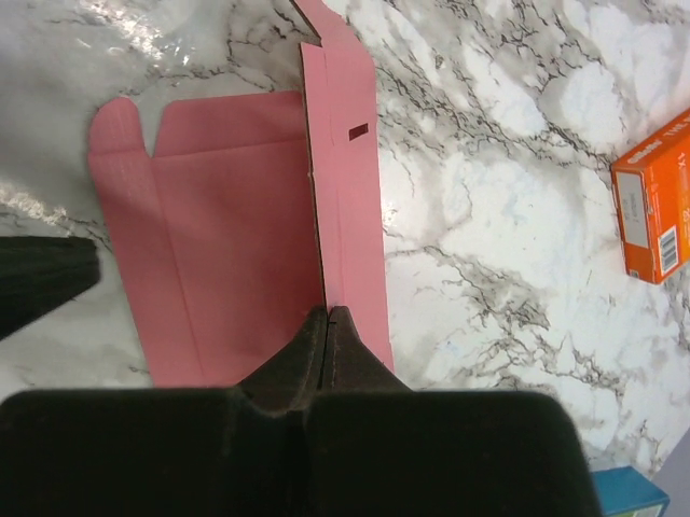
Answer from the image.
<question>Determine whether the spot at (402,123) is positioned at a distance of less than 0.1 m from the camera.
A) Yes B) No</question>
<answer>B</answer>
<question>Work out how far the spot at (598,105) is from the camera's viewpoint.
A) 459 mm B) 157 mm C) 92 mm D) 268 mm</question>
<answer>D</answer>
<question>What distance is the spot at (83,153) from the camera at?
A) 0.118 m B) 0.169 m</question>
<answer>B</answer>
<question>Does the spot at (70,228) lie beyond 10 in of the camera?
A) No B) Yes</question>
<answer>A</answer>
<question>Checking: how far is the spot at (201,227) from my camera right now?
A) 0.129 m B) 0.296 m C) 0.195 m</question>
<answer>C</answer>
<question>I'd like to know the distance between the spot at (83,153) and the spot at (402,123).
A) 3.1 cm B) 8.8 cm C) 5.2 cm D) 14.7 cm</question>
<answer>D</answer>
